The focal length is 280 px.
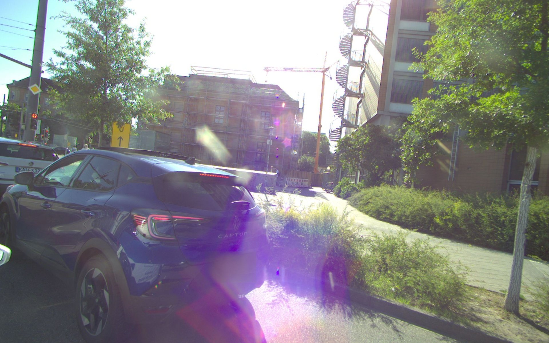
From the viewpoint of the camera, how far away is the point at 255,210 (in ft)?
9.73

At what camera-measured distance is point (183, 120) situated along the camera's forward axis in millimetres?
39206

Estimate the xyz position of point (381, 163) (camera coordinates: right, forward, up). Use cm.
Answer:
(865, 2308, 127)

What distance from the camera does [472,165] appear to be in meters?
18.3

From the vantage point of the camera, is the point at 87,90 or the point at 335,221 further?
the point at 87,90

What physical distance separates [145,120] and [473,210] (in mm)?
12526

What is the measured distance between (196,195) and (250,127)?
36655 mm

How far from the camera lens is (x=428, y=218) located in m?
9.81

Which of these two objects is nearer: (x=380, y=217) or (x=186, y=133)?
(x=380, y=217)

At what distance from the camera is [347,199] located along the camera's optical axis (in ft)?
71.1

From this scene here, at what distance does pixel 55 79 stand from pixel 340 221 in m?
10.2

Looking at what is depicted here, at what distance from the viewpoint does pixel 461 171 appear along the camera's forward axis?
19244mm

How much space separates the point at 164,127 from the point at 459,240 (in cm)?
3831

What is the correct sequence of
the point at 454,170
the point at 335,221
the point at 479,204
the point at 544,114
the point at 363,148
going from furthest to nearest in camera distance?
the point at 363,148 → the point at 454,170 → the point at 479,204 → the point at 335,221 → the point at 544,114

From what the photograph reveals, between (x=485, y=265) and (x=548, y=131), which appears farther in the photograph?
(x=485, y=265)

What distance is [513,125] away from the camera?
3719 mm

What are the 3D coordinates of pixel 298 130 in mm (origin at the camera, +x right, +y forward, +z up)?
(3217, 40741, 6793)

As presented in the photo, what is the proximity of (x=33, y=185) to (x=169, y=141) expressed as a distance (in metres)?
30.8

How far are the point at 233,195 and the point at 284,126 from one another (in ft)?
118

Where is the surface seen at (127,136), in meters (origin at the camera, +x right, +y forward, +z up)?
(-5.18, 9.83, 1.44)

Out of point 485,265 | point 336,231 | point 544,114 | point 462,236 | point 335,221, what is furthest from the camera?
point 462,236

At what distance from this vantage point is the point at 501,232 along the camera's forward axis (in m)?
8.09

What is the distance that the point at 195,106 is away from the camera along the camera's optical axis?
39.0 metres
